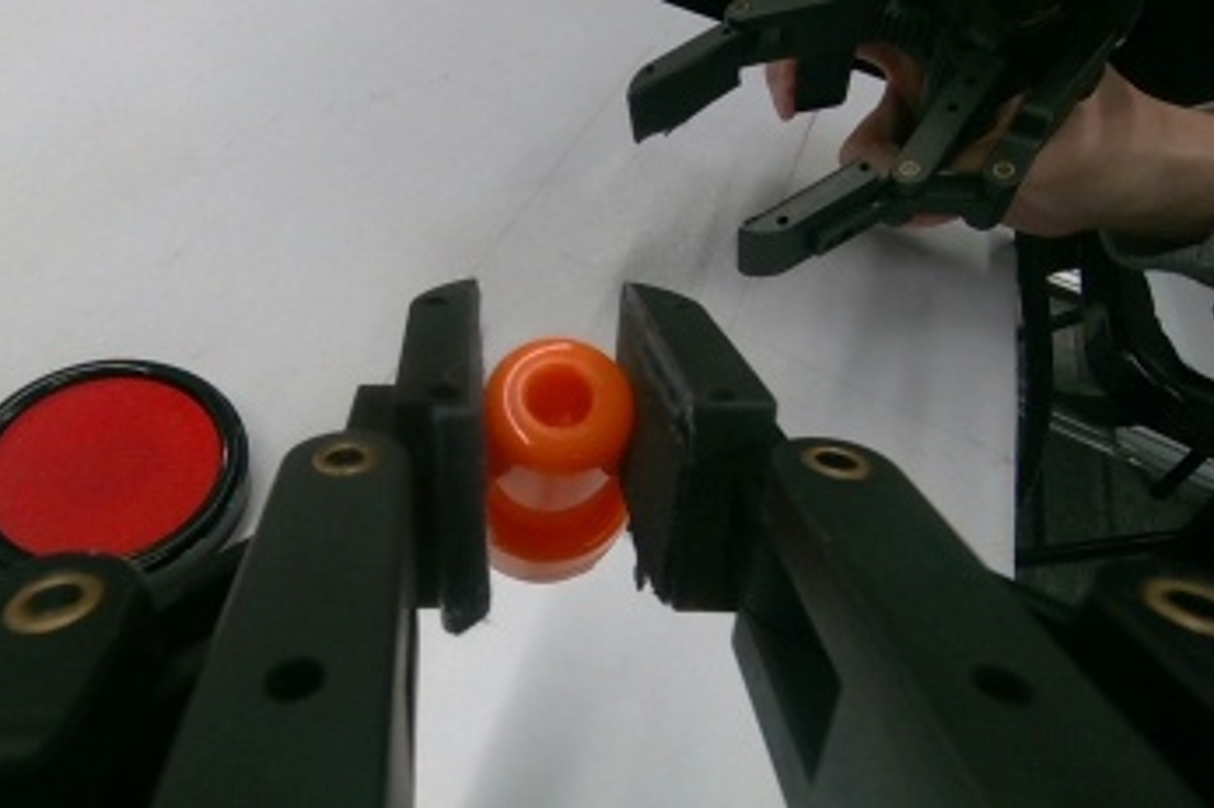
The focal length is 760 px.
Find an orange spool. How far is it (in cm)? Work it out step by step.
Position in the image: (561, 410)
Opposite edges: (558, 341), (558, 578)
Span in the image = 578 - 341 = 237 px
Actual span: about 3.4 cm
Depth = focal length * actual span / span in the image = 760 * 3.4 / 237 = 10.9 cm
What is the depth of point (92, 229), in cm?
25.5
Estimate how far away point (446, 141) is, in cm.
31.9
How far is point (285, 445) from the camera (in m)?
0.217
